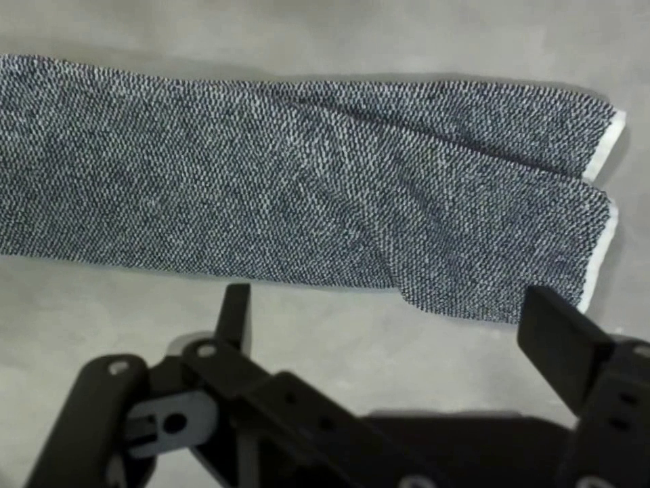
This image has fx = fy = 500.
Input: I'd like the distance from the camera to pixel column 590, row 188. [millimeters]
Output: 327 mm
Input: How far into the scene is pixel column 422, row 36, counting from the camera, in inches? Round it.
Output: 12 in
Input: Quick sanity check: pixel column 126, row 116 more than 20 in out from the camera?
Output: no
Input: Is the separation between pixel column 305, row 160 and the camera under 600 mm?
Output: yes
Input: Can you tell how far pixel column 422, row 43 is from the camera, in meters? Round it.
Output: 0.32 m
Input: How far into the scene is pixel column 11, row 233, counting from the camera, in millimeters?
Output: 325 mm
